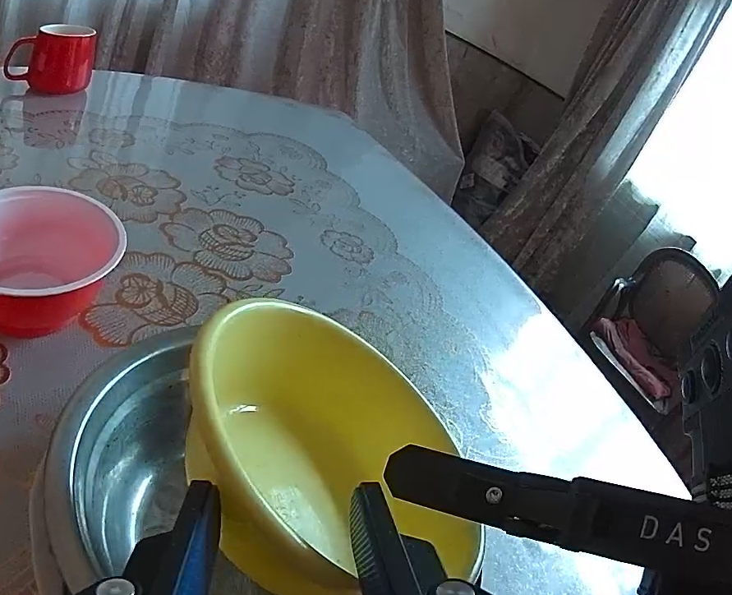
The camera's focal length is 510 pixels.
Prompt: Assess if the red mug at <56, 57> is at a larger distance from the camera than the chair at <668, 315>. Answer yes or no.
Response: No

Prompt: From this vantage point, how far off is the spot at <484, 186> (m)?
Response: 2.67 metres

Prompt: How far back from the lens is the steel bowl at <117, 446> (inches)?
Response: 7 inches

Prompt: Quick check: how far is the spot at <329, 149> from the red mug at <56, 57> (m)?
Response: 0.41 metres

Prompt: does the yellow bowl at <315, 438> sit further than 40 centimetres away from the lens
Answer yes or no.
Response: No

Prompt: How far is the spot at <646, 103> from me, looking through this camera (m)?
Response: 2.05 metres

